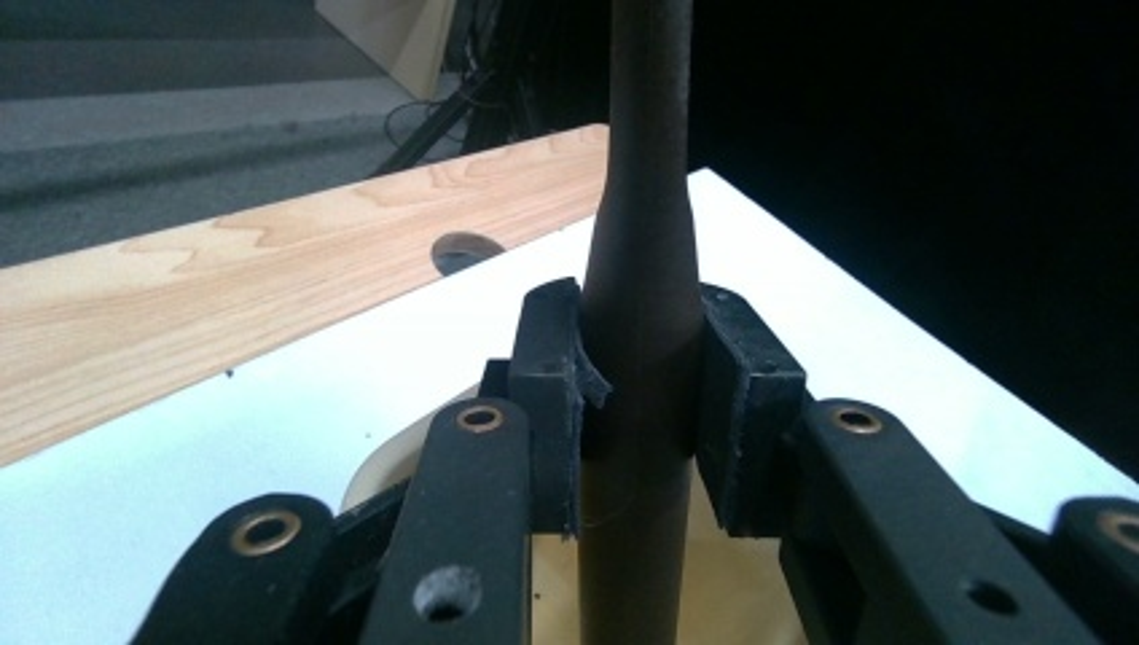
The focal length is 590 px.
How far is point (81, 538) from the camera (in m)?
0.167
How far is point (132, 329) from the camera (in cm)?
23.8
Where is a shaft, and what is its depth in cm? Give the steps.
Location: (643, 313)
Endpoints: (581, 322), (699, 322)
Size in the image = 699 - 581 = 118 px
Actual size: about 1.8 cm
Depth = focal length * actual size / size in the image = 590 * 1.8 / 118 = 9.0 cm
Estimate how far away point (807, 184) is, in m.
1.079
